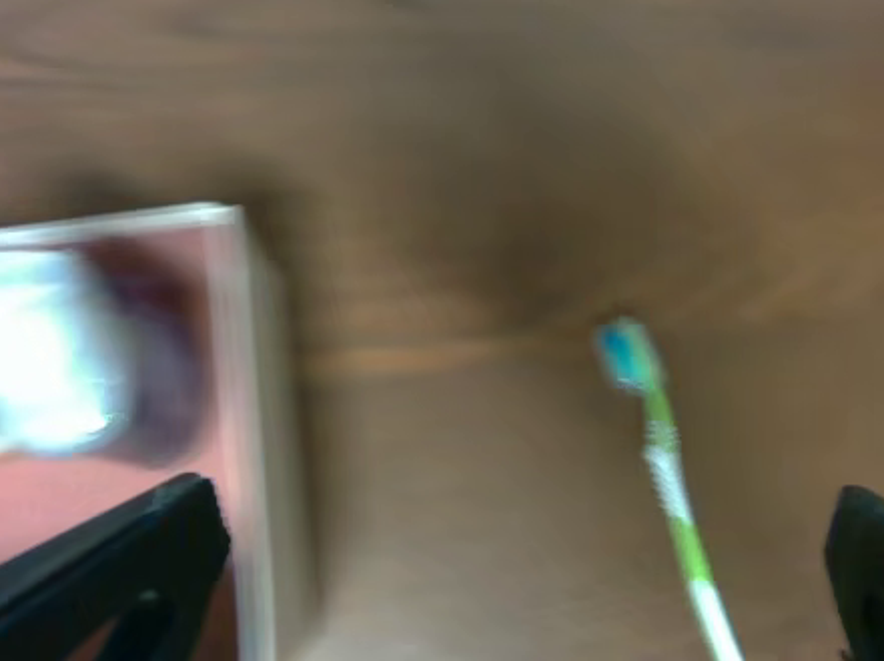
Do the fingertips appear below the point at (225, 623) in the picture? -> No.
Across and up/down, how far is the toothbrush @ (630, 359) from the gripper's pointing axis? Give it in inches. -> Right 2.4 in, down 4.3 in.
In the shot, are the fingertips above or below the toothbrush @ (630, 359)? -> Below.
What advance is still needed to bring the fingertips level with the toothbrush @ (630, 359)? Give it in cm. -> 24.3 cm.
